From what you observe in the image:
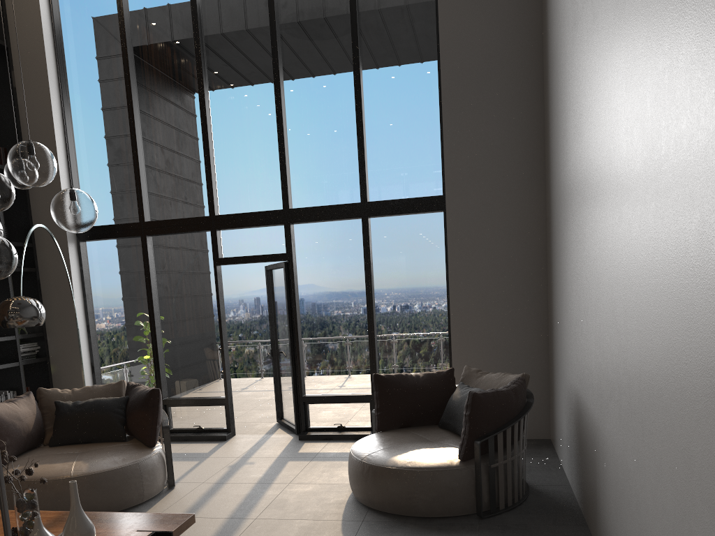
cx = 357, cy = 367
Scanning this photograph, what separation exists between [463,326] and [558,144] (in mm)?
1979

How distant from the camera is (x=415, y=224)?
6431 mm

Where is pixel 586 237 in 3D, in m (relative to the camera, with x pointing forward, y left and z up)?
(3.71, -1.39, 0.79)

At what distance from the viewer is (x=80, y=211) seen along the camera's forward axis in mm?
3237

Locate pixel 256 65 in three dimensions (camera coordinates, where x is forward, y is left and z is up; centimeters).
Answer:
(653, 108, 323)

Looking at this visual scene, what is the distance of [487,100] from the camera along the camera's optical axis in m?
5.87

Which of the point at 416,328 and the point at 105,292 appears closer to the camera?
the point at 416,328

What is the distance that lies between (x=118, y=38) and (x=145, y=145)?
118cm

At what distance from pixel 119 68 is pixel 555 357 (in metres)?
5.67

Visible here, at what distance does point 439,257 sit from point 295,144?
6.47ft

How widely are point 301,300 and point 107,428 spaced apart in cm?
248

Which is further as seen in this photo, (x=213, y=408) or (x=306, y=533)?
(x=213, y=408)

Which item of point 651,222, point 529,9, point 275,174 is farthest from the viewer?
point 275,174

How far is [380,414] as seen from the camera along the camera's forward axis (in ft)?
17.2

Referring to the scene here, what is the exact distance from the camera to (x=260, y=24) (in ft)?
21.2

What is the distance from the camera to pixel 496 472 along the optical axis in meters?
4.30

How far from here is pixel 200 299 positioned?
7029mm

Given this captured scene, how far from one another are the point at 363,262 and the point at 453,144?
150 centimetres

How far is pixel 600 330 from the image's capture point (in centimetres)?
334

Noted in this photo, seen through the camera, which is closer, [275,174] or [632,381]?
[632,381]

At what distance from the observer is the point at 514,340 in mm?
6132

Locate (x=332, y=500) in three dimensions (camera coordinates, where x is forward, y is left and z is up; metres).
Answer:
(4.78, 0.20, -1.04)

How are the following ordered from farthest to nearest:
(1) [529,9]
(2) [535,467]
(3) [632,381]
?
(1) [529,9] → (2) [535,467] → (3) [632,381]
